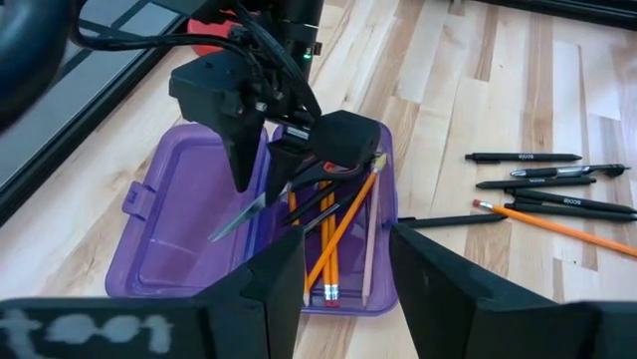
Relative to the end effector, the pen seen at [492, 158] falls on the right.
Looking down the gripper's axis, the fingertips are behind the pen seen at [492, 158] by 11 in.
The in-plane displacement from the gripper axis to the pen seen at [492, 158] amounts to 8 in to the right and 2 in down.
